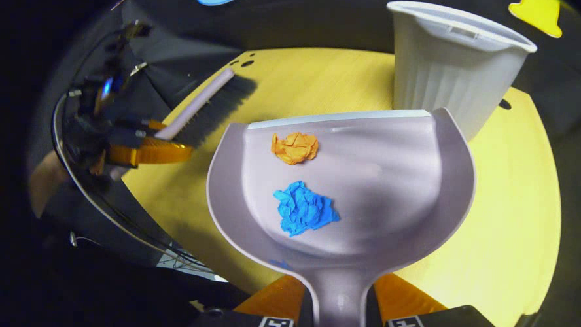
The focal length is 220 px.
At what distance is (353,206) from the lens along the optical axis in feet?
0.486

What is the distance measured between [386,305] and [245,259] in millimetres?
289

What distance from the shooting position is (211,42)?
28.94 inches

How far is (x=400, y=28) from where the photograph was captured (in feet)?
0.598

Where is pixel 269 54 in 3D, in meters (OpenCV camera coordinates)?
(-0.111, -0.499, 0.749)

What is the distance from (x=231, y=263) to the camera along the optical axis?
1.022 feet

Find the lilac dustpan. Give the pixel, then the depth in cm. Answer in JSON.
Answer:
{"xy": [374, 196], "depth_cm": 14.7}

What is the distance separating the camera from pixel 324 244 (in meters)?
0.139

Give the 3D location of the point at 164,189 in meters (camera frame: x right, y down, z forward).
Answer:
(-0.332, 0.067, 0.470)

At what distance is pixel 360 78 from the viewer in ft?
1.634

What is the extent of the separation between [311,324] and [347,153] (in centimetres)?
14.0

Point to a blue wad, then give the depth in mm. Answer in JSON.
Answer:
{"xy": [303, 209], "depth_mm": 156}

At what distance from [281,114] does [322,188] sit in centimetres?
36.3

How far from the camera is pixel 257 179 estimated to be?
0.606ft

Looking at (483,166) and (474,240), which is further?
(483,166)

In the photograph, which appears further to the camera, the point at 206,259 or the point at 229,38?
the point at 229,38

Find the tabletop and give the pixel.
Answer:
[525,209]

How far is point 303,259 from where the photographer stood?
129mm

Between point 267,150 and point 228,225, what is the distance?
8.6 centimetres

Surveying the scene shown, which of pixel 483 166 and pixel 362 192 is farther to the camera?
pixel 483 166

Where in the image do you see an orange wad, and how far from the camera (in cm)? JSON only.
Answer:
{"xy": [294, 147], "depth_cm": 17.7}
